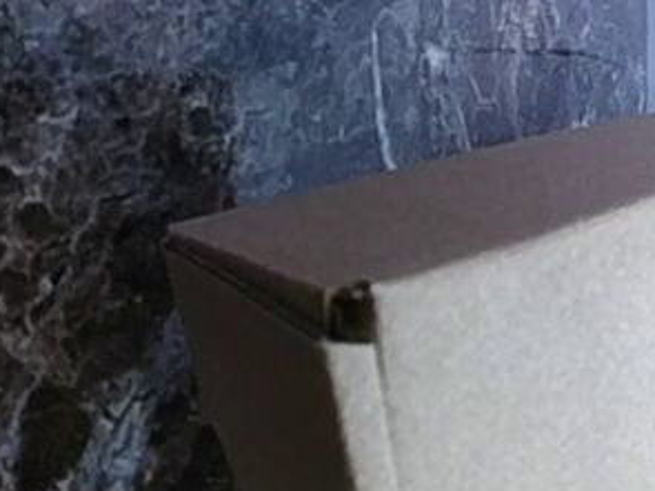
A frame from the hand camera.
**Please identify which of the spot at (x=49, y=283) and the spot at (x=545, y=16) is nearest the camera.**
When the spot at (x=49, y=283) and the spot at (x=545, y=16) are compared by distance to the camera, the closer is the spot at (x=49, y=283).

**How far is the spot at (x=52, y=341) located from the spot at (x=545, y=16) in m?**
The spot at (x=52, y=341) and the spot at (x=545, y=16) are 0.273 m apart.

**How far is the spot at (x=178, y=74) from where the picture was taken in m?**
From the look of it, the spot at (x=178, y=74) is 0.129 m from the camera.

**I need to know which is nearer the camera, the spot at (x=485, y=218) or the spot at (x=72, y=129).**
Of the spot at (x=485, y=218) and the spot at (x=72, y=129), nearest the camera position is the spot at (x=485, y=218).

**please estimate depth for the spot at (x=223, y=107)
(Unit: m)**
The range from the camera to the spot at (x=223, y=107) is 0.141 m.

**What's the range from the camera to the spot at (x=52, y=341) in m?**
Along the camera's viewing axis, the spot at (x=52, y=341) is 0.111 m out.

